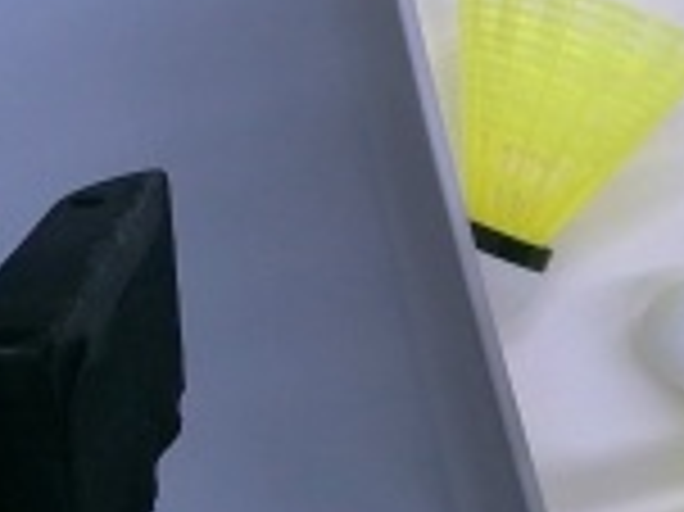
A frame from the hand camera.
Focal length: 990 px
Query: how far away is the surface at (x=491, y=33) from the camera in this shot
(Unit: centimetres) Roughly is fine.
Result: 23 centimetres
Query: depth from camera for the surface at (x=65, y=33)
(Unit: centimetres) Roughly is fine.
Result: 27 centimetres
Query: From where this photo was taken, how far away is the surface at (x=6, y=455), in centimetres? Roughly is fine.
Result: 8 centimetres
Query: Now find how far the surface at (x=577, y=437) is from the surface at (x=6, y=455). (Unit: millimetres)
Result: 197 millimetres
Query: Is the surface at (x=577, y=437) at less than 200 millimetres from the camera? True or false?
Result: False
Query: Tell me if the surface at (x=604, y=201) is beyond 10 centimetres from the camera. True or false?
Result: True
